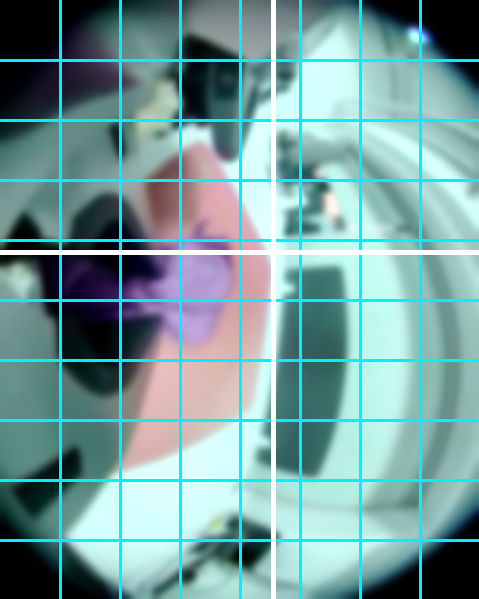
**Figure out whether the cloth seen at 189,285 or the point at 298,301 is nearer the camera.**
cloth seen at 189,285

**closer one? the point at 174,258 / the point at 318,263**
point at 174,258

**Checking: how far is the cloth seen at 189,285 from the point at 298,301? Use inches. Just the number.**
19.5

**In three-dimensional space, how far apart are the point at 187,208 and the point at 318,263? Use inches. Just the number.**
35.0

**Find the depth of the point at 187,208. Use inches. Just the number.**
5.9

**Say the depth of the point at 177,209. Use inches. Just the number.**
5.4

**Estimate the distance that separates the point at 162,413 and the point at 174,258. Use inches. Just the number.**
6.3

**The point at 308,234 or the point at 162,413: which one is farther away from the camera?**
point at 308,234

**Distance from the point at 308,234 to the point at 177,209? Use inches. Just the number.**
41.5

